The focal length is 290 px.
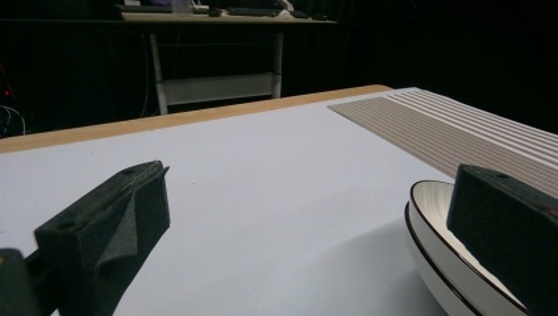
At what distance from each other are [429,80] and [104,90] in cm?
148.6

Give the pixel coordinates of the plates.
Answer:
[429, 217]

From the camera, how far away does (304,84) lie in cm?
202.3

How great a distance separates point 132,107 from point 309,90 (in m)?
1.180

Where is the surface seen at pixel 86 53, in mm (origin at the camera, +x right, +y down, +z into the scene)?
(-909, -495, 1333)

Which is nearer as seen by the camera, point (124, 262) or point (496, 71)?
point (124, 262)

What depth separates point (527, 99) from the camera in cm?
79.3

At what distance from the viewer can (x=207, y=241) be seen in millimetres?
243

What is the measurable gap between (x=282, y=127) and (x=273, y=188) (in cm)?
16.3

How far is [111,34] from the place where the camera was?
1.050 meters

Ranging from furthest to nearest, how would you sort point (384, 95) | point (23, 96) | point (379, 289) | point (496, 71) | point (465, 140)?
point (23, 96), point (496, 71), point (384, 95), point (465, 140), point (379, 289)

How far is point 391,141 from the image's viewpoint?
1.396 feet

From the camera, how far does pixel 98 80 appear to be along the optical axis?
1.391 metres

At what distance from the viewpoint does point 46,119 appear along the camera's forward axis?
4.750ft

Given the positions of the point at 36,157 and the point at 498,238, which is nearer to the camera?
the point at 498,238

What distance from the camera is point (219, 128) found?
43.6 centimetres

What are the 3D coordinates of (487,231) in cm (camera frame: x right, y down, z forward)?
(5.7, 2.0, 7.7)

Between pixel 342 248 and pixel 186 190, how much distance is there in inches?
6.66
